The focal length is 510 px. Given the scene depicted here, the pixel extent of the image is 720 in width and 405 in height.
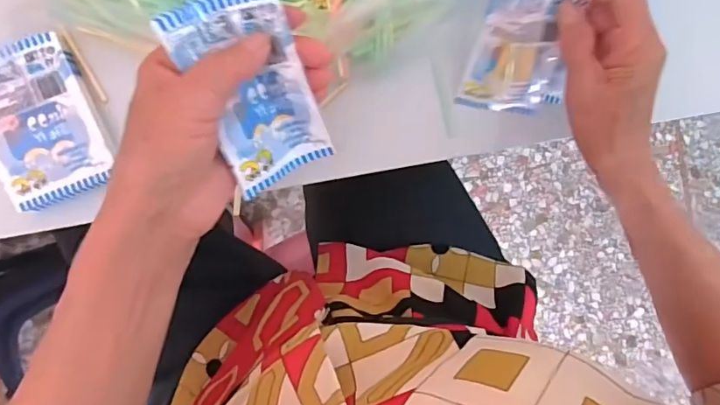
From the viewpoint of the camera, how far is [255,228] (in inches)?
42.41

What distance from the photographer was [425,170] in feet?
1.936

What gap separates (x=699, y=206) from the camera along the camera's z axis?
3.849ft

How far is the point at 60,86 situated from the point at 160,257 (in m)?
0.177

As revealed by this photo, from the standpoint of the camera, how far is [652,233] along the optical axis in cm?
32.2

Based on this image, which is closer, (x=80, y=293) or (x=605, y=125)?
(x=80, y=293)

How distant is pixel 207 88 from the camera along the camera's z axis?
0.865 feet

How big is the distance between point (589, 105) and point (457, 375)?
19.2cm

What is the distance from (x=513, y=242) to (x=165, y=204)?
957 millimetres

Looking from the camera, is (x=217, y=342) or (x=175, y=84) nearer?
(x=175, y=84)

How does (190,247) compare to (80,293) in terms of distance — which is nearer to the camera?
(80,293)

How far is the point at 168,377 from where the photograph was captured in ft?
1.759

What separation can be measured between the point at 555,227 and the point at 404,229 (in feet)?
2.157

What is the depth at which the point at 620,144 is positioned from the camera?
1.025 ft

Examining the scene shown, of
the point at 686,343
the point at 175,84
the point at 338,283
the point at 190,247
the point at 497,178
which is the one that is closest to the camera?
the point at 175,84

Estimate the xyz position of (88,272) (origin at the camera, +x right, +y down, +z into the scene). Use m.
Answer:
(-0.129, 0.034, 0.262)

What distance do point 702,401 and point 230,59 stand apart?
1.253 feet

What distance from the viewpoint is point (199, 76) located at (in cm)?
26.3

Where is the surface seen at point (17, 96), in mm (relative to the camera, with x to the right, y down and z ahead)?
(-228, -71, 369)

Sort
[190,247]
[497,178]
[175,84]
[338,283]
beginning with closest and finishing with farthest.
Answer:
[175,84] < [190,247] < [338,283] < [497,178]

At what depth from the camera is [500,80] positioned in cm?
37.3

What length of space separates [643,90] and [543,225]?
867 mm

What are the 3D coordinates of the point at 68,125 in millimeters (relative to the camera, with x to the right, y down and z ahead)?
(-195, -52, 368)
